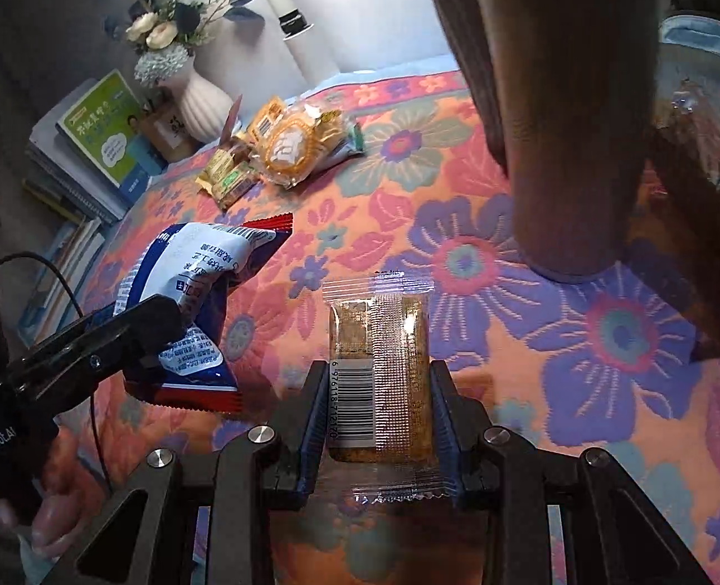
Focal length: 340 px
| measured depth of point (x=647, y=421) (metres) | 0.102 |
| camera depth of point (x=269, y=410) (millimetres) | 190 |
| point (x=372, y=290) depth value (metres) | 0.135 |
